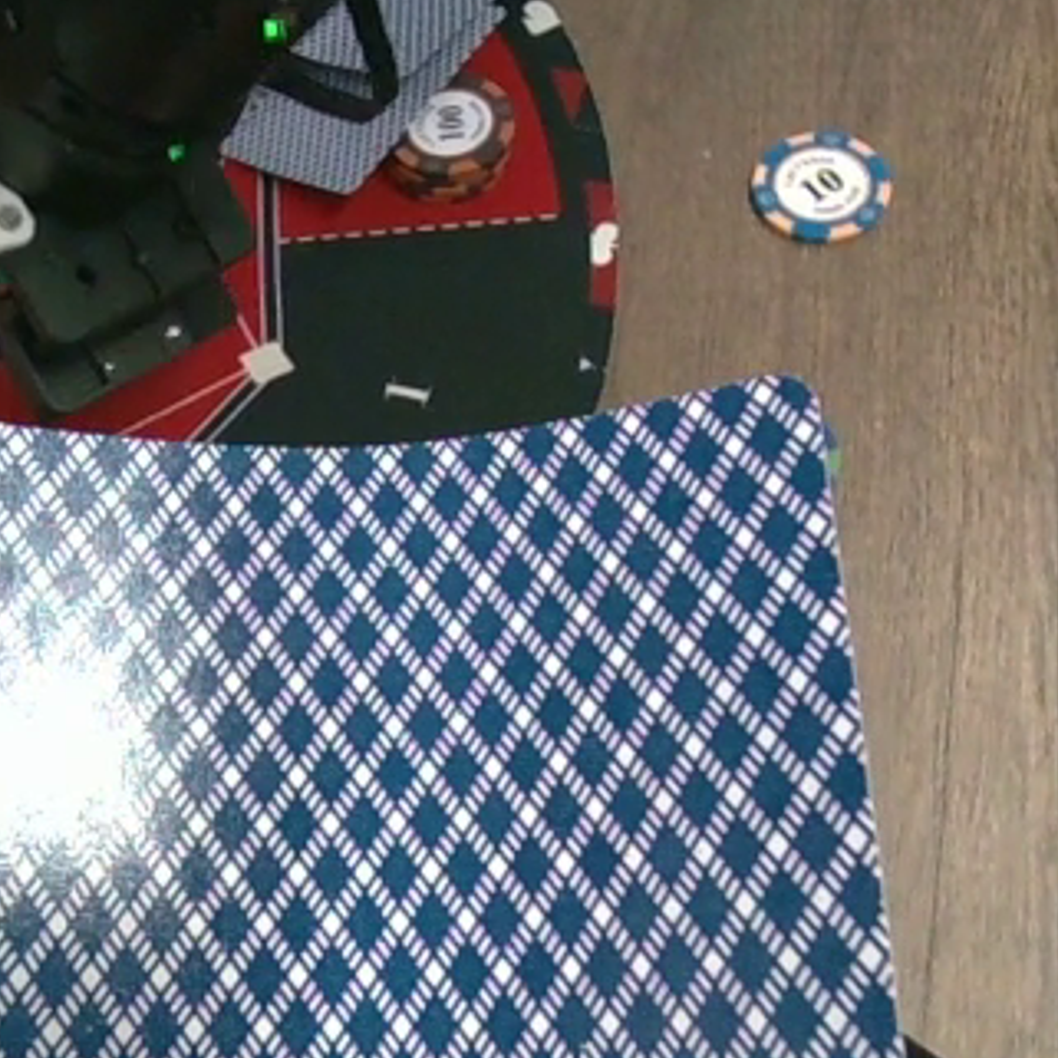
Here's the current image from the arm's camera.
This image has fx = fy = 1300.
Moving from the blue-patterned playing card at (377, 970) to the chip at (825, 186), does the horizontal pixel coordinate increase? yes
If the blue-patterned playing card at (377, 970) and the chip at (825, 186) were slid sideways until both sat on one line of sight from the camera, which would be hidden behind the other, the chip at (825, 186) or the blue-patterned playing card at (377, 970)? the chip
If the picture were rotated 270 degrees clockwise, would the chip at (825, 186) appear above or below the blue-patterned playing card at (377, 970)? above
